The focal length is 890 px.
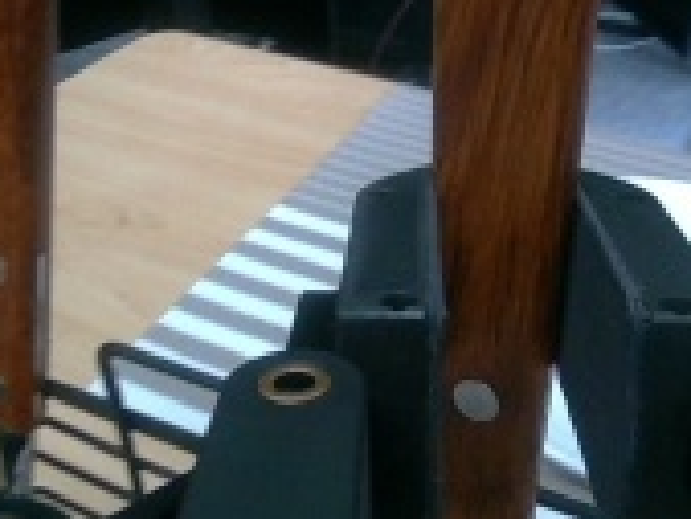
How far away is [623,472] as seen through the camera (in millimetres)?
77

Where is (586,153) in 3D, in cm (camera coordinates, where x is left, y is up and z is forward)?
(-14.1, 6.2, 50.7)

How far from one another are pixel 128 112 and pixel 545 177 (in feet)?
1.657

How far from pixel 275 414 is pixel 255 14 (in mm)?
1631

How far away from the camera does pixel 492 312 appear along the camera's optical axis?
9.2cm

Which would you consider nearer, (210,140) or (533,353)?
(533,353)

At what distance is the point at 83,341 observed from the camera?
1.309 feet

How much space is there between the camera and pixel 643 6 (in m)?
1.779

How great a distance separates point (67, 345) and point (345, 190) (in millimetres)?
167

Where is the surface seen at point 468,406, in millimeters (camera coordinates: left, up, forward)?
(-13, -16, 97)

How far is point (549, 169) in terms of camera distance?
0.282 feet

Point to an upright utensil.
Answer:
[517,128]

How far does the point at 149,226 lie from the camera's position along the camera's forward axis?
1.524ft

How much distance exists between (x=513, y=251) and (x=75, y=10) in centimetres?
163.1

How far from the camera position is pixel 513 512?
0.103 metres

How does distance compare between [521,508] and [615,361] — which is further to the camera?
[521,508]

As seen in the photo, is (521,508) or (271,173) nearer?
(521,508)

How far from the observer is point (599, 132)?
0.525m
